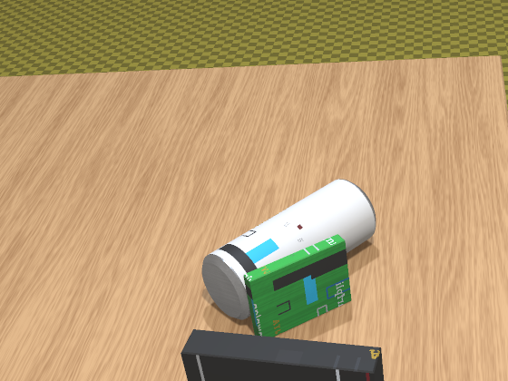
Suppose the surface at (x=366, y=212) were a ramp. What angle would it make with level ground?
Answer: 65 deg.
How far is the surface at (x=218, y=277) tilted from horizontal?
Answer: 90 deg.
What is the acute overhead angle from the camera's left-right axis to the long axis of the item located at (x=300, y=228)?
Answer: 39 deg.
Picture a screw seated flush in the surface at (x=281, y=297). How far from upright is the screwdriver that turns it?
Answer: 90 deg.
